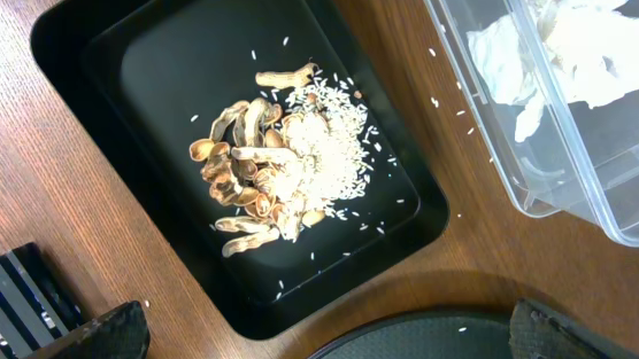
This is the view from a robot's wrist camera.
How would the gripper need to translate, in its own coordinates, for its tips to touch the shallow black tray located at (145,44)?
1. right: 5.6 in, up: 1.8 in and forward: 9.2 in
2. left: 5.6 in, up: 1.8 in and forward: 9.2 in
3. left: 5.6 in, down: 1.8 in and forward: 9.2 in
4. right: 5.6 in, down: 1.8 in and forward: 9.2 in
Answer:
2
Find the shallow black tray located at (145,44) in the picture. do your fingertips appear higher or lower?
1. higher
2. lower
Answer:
2
